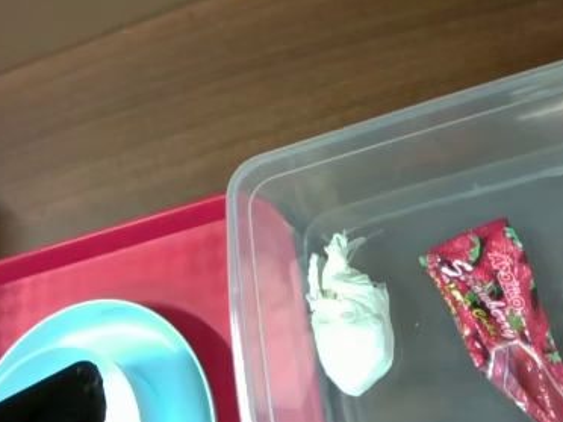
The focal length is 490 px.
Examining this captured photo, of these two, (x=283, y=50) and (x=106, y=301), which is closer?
(x=106, y=301)

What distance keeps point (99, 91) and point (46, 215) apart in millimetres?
120

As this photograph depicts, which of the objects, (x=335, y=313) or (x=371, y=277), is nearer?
(x=335, y=313)

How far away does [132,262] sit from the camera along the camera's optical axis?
1.220 ft

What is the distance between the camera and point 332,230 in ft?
1.047

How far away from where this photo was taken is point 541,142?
0.260 m

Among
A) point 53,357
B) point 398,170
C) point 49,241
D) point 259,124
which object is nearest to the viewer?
point 398,170

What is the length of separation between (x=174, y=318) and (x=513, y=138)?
0.244m

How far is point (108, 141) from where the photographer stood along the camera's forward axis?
43.3 centimetres

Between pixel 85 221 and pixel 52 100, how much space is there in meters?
0.142

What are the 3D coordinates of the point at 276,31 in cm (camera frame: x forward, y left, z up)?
(41.3, 0.3, 15.1)

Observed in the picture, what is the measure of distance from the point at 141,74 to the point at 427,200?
283 millimetres

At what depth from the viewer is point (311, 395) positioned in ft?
0.890

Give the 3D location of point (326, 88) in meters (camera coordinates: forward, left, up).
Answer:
(0.374, -0.035, 0.094)

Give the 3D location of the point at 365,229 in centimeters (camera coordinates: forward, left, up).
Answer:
(31.7, -5.6, -1.2)

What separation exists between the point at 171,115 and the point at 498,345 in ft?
1.003

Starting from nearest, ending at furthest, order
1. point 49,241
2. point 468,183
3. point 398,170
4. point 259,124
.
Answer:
point 398,170 → point 468,183 → point 259,124 → point 49,241

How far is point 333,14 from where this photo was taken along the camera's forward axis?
398mm

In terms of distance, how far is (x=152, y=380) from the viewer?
32.4 centimetres

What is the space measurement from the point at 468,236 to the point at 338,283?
81 millimetres

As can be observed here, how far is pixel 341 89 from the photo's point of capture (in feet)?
1.209

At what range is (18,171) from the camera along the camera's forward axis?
457mm

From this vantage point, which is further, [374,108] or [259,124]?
[259,124]
